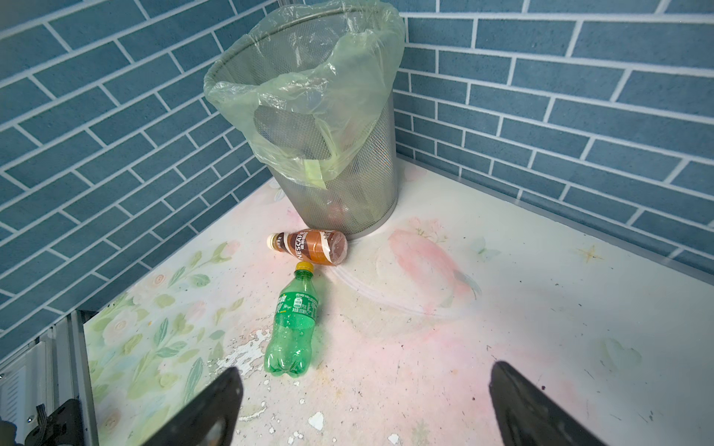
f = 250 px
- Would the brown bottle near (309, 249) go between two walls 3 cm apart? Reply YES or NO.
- NO
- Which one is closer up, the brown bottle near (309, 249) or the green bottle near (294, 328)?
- The green bottle
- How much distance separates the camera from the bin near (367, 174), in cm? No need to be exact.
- About 40 cm
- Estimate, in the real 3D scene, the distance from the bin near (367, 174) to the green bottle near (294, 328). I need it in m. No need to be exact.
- About 0.24 m
